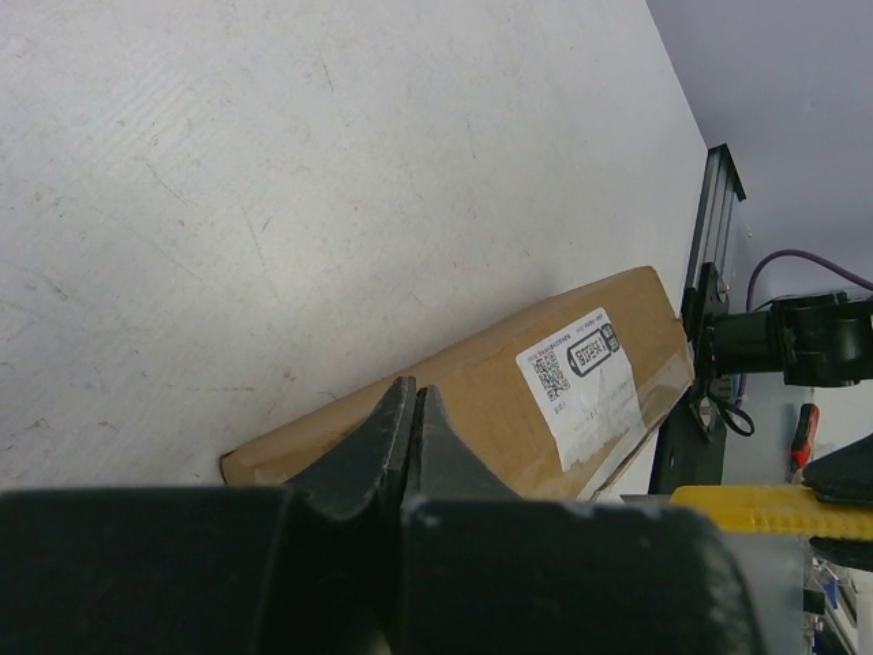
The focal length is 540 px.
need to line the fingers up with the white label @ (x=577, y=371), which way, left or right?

Right!

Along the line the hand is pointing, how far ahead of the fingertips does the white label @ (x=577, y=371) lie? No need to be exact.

The white label @ (x=577, y=371) is 2in ahead.

